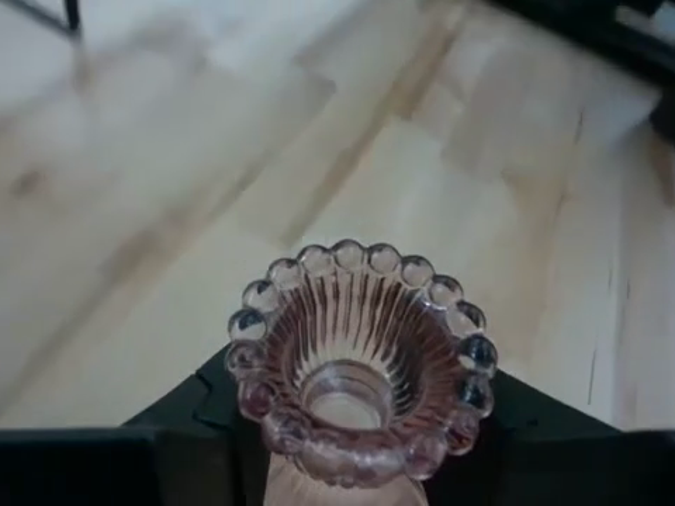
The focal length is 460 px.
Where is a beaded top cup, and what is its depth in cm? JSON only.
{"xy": [362, 345], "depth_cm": 9.1}
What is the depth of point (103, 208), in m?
0.222
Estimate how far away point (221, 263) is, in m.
0.222
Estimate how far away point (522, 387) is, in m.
0.071
